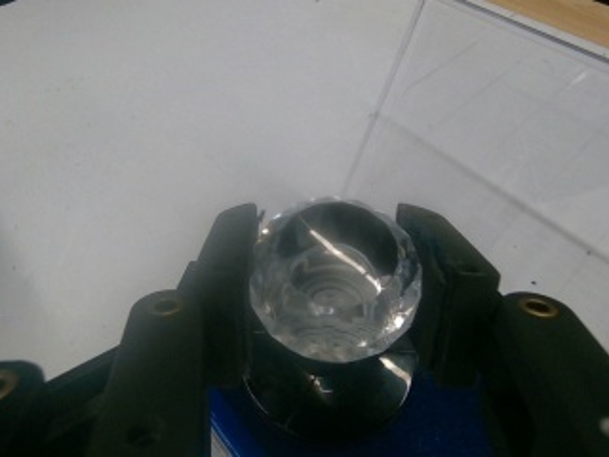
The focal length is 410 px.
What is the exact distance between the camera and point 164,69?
250 millimetres

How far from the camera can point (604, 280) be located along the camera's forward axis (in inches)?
6.53

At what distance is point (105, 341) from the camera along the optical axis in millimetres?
151

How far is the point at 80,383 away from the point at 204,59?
0.232 meters

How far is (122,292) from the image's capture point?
6.41 inches

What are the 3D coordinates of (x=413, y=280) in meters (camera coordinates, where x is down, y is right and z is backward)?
(0.011, 0.023, -0.087)

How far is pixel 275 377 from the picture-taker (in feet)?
0.306

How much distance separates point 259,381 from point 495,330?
52 mm

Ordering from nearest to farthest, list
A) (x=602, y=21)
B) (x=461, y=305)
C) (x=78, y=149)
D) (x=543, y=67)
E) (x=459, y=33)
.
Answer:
1. (x=461, y=305)
2. (x=78, y=149)
3. (x=543, y=67)
4. (x=459, y=33)
5. (x=602, y=21)

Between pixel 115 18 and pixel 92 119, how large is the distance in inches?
4.26

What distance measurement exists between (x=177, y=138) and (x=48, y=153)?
67 millimetres

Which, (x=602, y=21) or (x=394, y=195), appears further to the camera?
(x=602, y=21)

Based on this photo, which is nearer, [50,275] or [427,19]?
[50,275]

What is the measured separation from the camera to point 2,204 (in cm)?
18.9

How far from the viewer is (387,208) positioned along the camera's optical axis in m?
0.187

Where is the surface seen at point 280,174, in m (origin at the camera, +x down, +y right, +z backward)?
(-0.026, -0.012, -0.200)

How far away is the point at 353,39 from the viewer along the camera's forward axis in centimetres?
26.9
